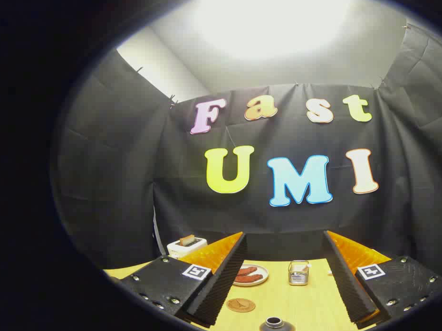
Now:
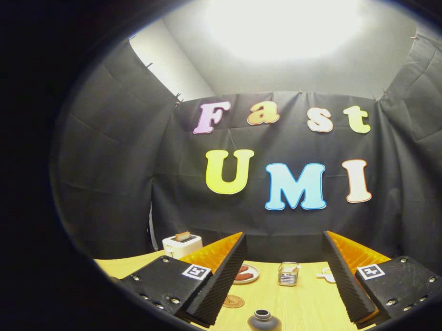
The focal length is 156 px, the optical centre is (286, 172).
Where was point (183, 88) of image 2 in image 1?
[177, 90]
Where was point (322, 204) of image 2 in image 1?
[329, 197]
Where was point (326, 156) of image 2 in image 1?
[328, 147]
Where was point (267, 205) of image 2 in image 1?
[272, 202]
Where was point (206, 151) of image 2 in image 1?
[204, 151]
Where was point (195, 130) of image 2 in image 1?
[192, 130]
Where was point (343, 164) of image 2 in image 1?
[347, 154]
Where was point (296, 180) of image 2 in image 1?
[299, 173]
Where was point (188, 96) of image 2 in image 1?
[183, 97]
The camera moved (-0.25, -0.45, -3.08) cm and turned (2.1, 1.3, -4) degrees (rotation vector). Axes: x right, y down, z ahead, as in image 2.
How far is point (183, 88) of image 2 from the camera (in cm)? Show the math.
Same point in image 1: (177, 90)
Lens distortion: too large to triangulate
Depth ≈ 167.8 cm
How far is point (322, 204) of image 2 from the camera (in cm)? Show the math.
Same point in image 1: (329, 197)
Lens distortion: too large to triangulate
Depth ≈ 74.0 cm
